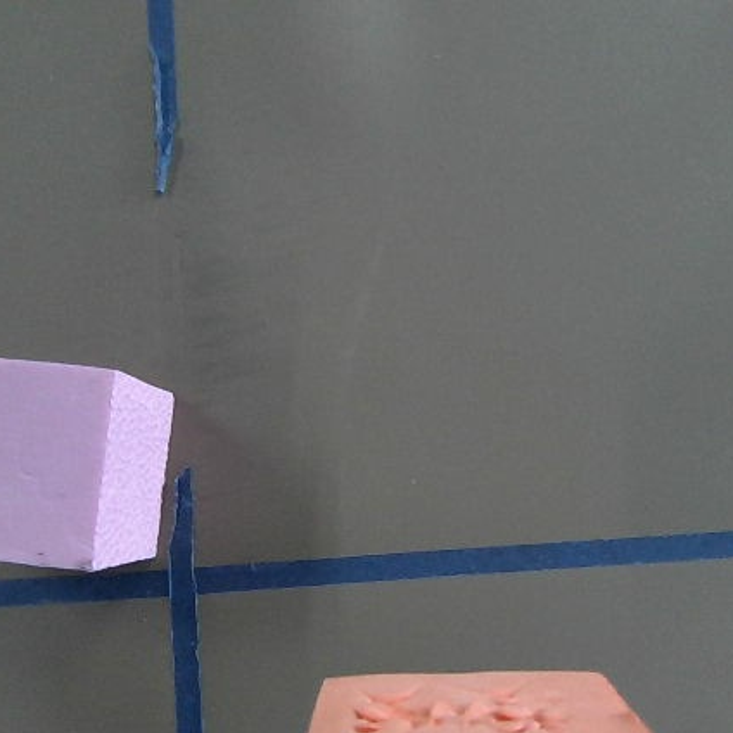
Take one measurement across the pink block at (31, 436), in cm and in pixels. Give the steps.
True size ≈ 5.9 cm
Endpoints: (18, 564), (40, 361)
Apparent size = √((40 - 18)² + (564 - 361)²) = 204 px
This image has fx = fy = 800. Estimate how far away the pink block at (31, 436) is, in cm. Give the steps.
Distance = focal length × true size / apparent size = 800 × 5.9 / 204 = 23.1 cm
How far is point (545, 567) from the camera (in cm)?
29.3
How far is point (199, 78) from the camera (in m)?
0.308
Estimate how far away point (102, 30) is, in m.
0.309
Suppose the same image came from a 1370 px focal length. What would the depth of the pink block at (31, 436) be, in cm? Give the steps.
Distance = focal length × true size / apparent size = 1370 × 5.9 / 204 = 39.6 cm
